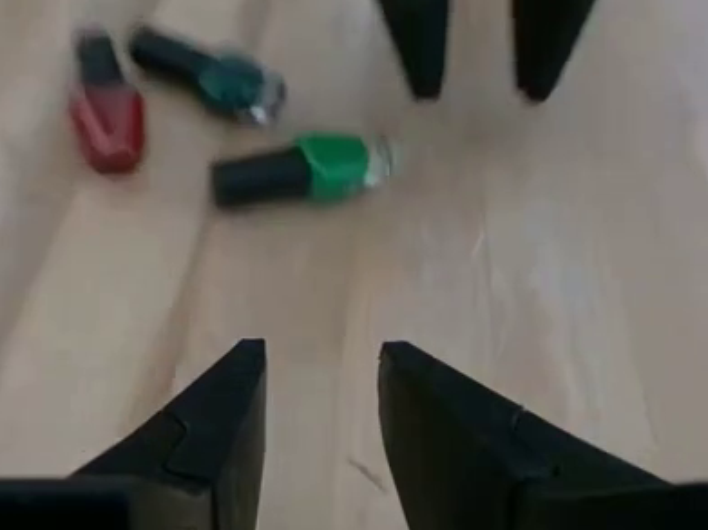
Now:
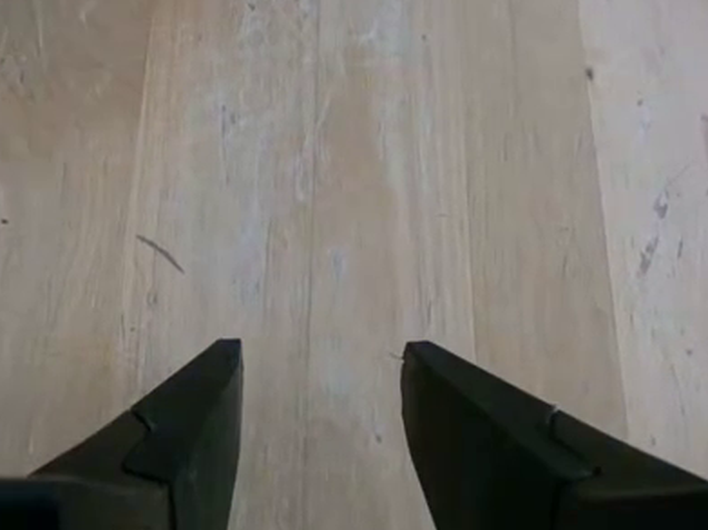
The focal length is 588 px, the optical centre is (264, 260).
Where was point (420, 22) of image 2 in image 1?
[581, 268]
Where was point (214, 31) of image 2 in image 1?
[405, 280]
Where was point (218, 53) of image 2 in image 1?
[410, 297]
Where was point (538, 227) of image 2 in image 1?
out of view
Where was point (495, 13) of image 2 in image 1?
[649, 258]
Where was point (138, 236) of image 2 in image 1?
[353, 453]
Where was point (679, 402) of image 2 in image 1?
out of view
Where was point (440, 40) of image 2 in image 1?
[602, 283]
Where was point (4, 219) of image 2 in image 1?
hidden
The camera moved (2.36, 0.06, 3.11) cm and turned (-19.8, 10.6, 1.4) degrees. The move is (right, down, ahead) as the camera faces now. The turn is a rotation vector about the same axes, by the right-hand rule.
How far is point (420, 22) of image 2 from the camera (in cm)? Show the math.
In image 1: (581, 268)
Lens distortion: small
With the camera's turn undone = (581, 268) rotated by (19.8, -10.6, -1.4) degrees = (462, 58)
Parallax in x = 462 - 420 = 42 px
Pixels from centre = 462 - 264 = 198 px
Depth = (focal length × move right - pixels from centre × move ahead) / parallax = (588 × 2.36 - 198 × 3.11) / 42 = (1387.68 - 615.78) / 42 = 771.9 / 42 = 18.4 cm
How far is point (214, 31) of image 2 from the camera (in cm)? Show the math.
In image 1: (405, 280)
Lens distortion: small
With the camera's turn undone = (405, 280) rotated by (19.8, -10.6, -1.4) degrees = (295, 70)
Parallax in x = 295 - 214 = 81 px
Pixels from centre = 295 - 264 = 31 px
Depth = (focal length × move right - pixels from centre × move ahead) / parallax = (588 × 2.36 - 31 × 3.11) / 81 = (1387.68 - 96.41) / 81 = 1291.27 / 81 = 15.9 cm
